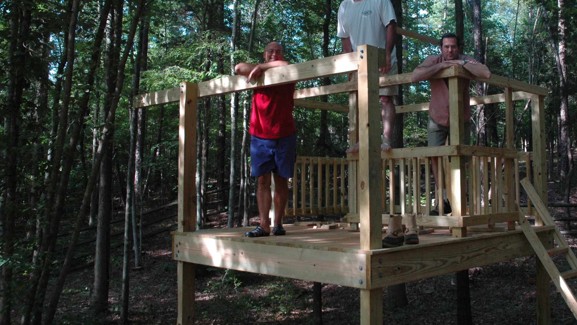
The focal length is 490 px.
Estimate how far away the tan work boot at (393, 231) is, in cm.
335.5
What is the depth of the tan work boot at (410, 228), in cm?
383.2
